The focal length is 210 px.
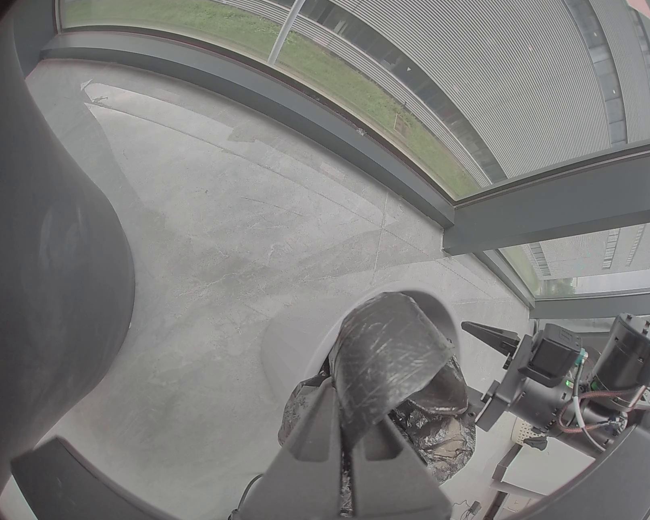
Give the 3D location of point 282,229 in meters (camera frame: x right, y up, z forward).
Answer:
(-0.076, 0.055, 0.371)

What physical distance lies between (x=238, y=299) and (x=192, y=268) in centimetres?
8.7

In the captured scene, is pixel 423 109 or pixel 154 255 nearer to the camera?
pixel 154 255

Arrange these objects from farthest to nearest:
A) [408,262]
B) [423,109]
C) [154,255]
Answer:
[408,262] > [423,109] > [154,255]

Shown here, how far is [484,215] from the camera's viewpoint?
0.48 meters

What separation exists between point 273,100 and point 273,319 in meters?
0.41

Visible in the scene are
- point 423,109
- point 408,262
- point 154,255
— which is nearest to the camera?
point 154,255

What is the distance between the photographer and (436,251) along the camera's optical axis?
57.3cm

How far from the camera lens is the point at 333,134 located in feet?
1.33

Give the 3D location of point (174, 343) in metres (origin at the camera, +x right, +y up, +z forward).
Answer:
(-0.232, -0.122, 0.266)

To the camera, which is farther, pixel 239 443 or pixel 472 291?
pixel 472 291

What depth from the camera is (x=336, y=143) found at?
42.4cm

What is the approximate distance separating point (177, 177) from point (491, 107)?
2.018ft

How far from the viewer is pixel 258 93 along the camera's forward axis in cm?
33.6

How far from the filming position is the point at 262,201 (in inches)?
14.21

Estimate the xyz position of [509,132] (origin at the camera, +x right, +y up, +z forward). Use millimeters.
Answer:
(412, 303, 326)

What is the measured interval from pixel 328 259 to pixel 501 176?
1.760ft

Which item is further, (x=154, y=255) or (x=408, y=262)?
(x=408, y=262)

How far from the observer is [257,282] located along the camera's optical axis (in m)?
0.34

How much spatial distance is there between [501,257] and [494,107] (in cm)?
69.3

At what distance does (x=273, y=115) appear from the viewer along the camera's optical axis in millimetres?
377

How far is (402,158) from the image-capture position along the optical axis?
0.49 m

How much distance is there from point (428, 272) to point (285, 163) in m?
0.46
